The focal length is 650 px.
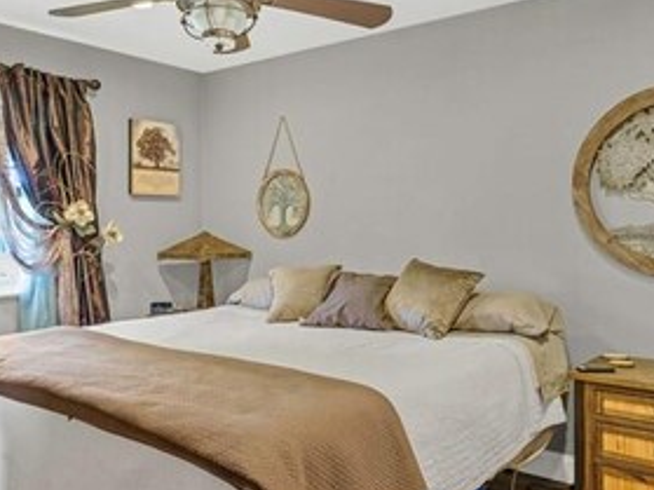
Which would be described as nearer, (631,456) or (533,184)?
(631,456)

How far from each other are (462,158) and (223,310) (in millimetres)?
1801

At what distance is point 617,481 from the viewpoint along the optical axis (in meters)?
2.81

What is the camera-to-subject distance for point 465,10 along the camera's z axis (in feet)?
12.2

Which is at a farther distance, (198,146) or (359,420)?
(198,146)

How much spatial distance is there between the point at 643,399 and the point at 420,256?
1.58m

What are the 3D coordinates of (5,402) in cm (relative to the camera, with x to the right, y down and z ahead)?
(-124, 60, 252)

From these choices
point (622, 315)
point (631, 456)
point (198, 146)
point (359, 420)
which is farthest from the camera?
point (198, 146)

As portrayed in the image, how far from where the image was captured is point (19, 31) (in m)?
3.98

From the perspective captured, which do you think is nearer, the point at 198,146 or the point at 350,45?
the point at 350,45

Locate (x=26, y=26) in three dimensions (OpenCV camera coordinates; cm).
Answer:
(-185, -135, 396)

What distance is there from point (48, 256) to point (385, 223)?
2130 mm

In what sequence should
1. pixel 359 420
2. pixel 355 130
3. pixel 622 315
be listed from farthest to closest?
pixel 355 130, pixel 622 315, pixel 359 420

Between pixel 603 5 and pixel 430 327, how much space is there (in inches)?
73.1

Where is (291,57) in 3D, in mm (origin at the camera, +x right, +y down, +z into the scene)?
(-250, -1352, 4615)

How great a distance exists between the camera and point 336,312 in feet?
11.8

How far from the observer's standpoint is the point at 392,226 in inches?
162

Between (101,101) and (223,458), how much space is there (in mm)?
3368

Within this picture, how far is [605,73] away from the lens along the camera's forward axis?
327 cm

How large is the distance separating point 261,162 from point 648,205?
2.67 m

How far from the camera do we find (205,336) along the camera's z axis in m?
3.33

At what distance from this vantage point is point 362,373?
251cm

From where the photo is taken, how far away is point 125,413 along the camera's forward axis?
2.03 meters
